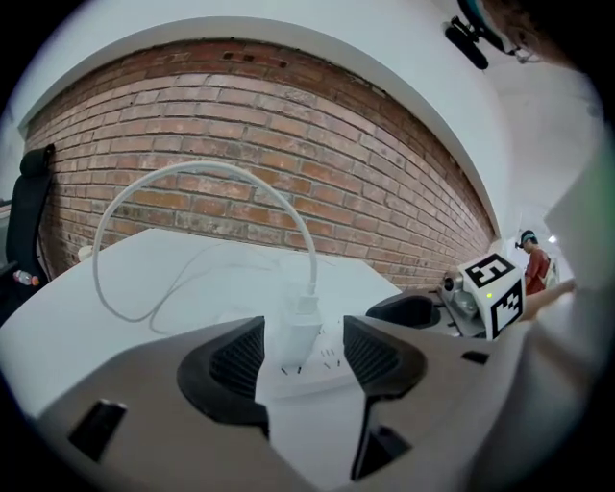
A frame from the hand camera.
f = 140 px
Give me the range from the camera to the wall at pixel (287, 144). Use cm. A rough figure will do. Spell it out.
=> thirty-nine centimetres
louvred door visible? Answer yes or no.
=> no
